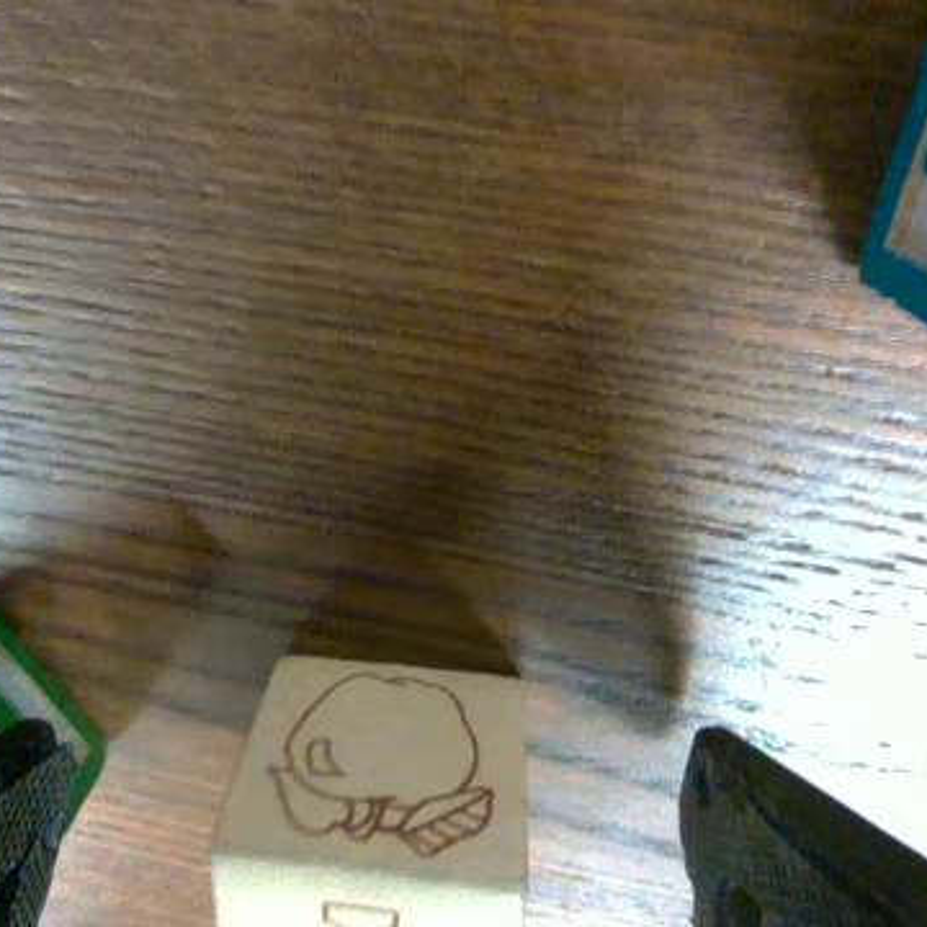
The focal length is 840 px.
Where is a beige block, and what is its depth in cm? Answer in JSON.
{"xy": [372, 814], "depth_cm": 8.2}
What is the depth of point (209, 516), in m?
0.10
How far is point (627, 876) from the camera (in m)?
0.11
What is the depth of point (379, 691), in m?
0.10
